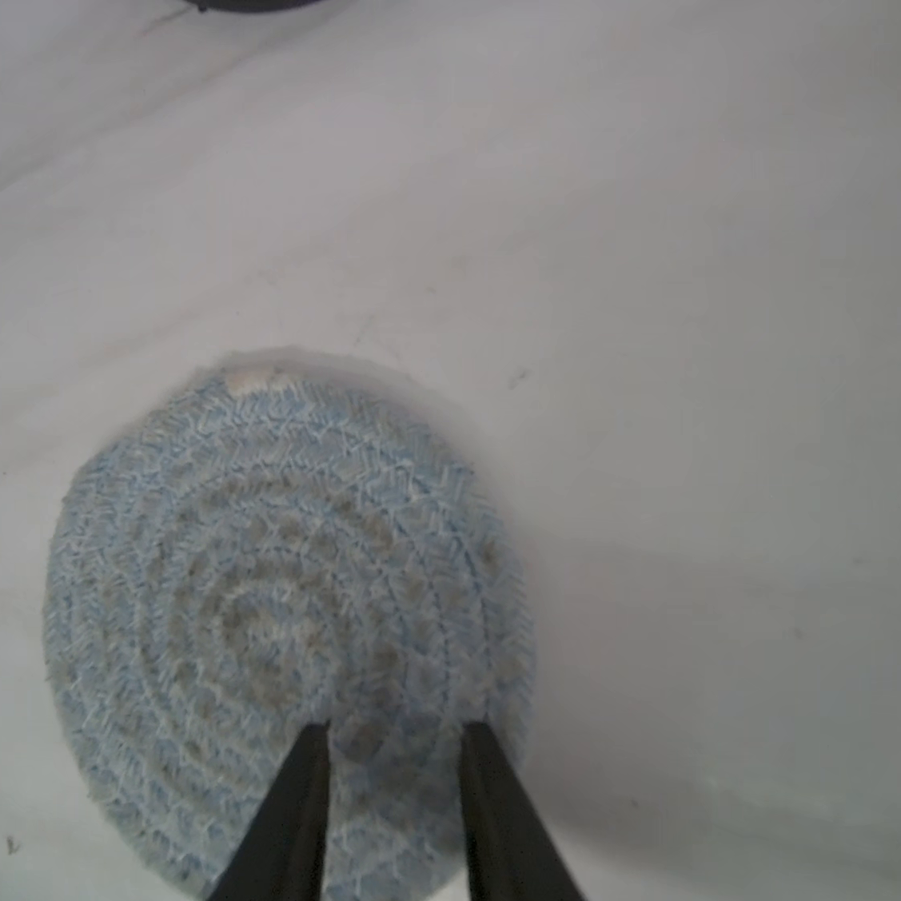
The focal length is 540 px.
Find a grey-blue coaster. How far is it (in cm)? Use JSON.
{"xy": [284, 598], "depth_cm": 10.7}
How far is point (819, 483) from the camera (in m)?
0.09
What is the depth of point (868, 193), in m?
0.09
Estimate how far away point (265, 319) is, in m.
0.11
